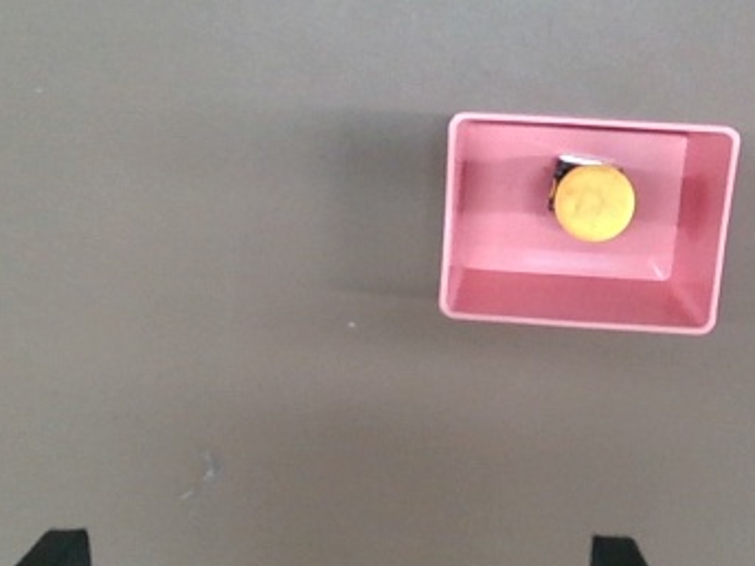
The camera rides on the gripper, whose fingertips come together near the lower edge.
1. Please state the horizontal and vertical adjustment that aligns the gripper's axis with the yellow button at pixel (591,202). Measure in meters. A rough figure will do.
right 0.10 meters, then up 0.05 meters
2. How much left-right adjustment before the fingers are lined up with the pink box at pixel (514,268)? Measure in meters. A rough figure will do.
right 0.08 meters
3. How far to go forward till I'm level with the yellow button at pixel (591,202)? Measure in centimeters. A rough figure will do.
approx. 26 centimeters
